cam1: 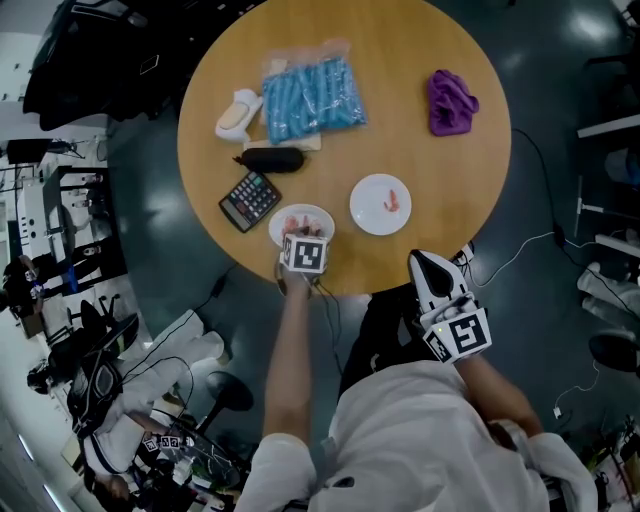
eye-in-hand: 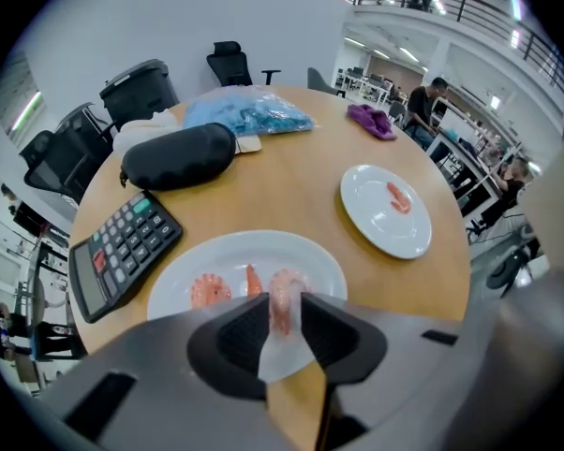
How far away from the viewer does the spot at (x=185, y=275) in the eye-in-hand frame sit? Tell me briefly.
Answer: About 110 mm.
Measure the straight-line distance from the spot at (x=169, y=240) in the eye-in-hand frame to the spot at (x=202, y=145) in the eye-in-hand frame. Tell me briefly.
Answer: ~106 mm
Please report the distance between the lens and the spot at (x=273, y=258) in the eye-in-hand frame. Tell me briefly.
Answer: Roughly 127 mm.
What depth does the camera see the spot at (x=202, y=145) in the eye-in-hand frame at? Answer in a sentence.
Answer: The camera is 131 mm from the spot at (x=202, y=145) in the eye-in-hand frame.
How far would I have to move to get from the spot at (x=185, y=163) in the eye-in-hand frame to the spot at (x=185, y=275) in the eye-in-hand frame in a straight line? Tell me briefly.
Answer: Best guess: 119 mm.
